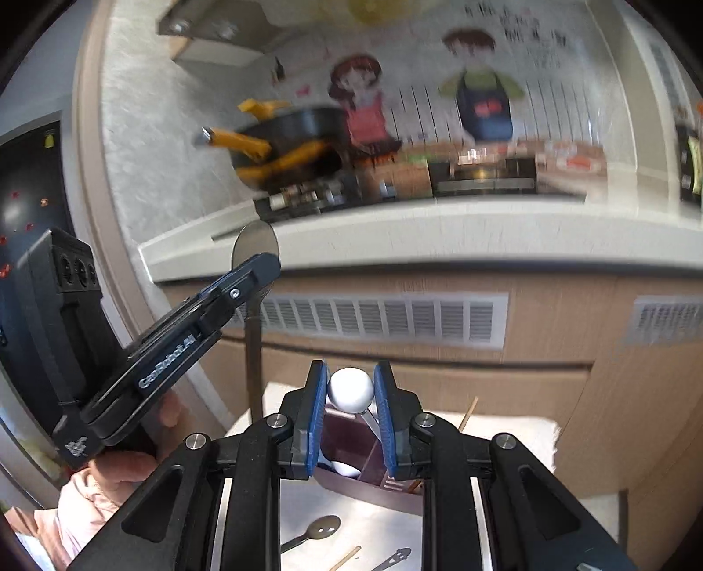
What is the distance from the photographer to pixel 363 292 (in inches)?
12.87

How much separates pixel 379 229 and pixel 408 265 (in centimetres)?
5.4

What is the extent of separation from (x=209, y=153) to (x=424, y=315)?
31.23 inches

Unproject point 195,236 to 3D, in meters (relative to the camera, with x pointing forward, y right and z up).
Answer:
(0.643, -0.424, 0.166)

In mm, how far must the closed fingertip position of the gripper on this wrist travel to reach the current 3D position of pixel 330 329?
252

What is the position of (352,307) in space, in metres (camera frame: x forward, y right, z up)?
(0.345, 0.003, -0.013)

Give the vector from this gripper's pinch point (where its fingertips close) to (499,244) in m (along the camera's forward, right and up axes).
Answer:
(0.085, 0.134, 0.084)

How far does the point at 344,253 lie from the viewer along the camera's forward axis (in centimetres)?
28.8

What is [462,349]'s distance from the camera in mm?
306

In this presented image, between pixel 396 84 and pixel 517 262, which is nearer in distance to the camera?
pixel 517 262

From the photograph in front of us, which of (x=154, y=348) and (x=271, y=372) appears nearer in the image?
(x=154, y=348)

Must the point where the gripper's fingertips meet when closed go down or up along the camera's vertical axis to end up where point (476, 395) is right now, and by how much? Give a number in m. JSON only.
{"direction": "down", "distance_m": 0.098}

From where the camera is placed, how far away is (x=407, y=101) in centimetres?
61.8

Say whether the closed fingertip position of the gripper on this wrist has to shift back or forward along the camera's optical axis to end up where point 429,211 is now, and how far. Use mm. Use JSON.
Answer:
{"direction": "forward", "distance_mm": 100}

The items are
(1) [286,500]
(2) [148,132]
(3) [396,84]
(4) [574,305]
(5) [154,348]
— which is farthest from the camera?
(3) [396,84]

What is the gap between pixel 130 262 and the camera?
50.1cm

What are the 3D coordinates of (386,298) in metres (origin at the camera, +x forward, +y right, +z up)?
(0.318, 0.043, -0.002)

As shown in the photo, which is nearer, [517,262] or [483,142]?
[517,262]

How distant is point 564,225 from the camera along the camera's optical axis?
0.177m

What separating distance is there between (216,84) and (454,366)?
3.468 ft

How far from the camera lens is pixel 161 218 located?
571 mm

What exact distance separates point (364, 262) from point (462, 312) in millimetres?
123

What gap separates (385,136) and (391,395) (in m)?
0.803

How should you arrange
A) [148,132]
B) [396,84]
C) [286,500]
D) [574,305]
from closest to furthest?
[574,305] < [286,500] < [148,132] < [396,84]

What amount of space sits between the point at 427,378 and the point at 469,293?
142 millimetres

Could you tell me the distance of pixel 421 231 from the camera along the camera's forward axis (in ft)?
0.791

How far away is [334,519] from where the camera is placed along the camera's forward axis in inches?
9.73
